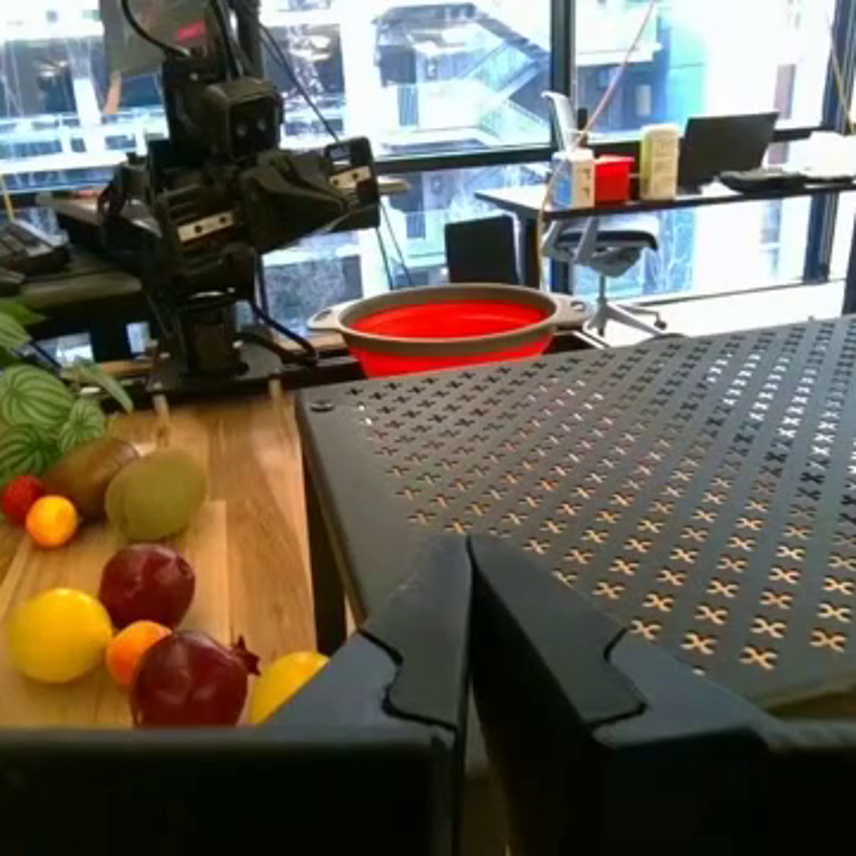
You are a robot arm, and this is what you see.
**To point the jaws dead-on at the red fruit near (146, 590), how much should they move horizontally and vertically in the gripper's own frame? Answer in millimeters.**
145 millimeters to the left / 161 millimeters down

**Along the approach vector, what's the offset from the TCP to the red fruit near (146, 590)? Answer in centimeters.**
25 centimeters

